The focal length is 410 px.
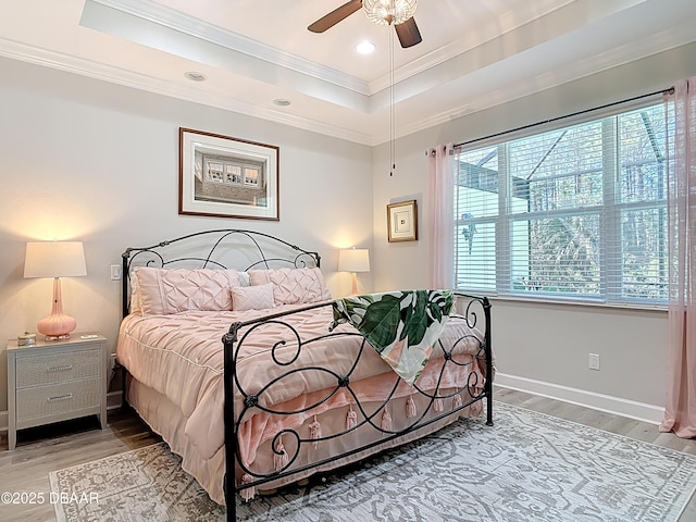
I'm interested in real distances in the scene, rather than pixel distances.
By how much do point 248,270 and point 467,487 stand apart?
2756 mm

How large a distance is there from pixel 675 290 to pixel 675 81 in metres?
1.44

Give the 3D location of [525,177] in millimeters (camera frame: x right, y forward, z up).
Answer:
(1614, 3766, 755)

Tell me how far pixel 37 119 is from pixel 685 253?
15.2ft

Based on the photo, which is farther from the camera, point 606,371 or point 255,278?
point 255,278

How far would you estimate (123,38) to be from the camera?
9.48ft

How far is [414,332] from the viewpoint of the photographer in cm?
227

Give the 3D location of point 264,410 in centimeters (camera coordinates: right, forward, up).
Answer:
(-35, 176, -64)

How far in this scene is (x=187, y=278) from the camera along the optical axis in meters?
3.37

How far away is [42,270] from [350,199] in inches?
125

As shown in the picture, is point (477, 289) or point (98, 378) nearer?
point (98, 378)

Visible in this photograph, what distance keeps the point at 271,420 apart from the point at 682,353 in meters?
2.70

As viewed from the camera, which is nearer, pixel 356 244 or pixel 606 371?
pixel 606 371

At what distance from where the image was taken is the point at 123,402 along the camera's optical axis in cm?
330

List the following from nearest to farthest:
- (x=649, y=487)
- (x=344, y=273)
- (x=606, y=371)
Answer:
(x=649, y=487) < (x=606, y=371) < (x=344, y=273)

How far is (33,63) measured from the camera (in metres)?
3.05

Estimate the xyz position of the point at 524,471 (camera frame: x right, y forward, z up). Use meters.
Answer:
(0.96, 2.24, -1.14)

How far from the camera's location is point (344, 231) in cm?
496

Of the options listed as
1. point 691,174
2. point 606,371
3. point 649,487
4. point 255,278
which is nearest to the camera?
point 649,487

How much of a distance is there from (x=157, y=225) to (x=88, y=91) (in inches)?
45.2

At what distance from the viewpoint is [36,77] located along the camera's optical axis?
307 cm

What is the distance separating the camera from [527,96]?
12.1ft

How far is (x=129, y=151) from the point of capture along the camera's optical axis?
3.46 metres
